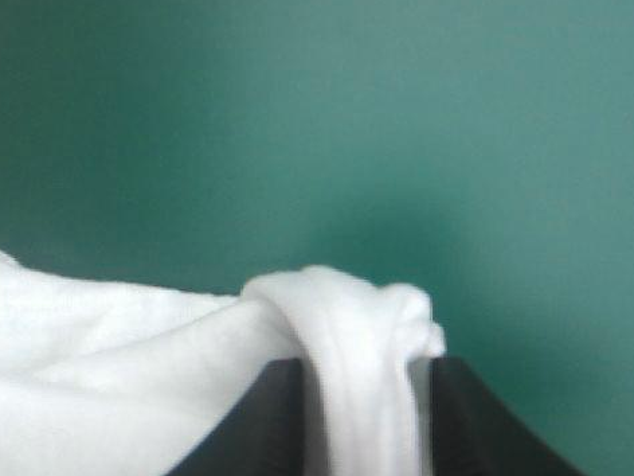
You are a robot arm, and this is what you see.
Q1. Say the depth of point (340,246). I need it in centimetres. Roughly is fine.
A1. 16 cm

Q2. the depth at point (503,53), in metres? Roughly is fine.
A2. 0.16 m

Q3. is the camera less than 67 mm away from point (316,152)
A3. no

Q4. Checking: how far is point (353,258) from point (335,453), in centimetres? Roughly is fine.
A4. 6 cm

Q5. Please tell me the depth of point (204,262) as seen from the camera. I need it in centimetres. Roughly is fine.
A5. 17 cm

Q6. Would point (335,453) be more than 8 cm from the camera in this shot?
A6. yes

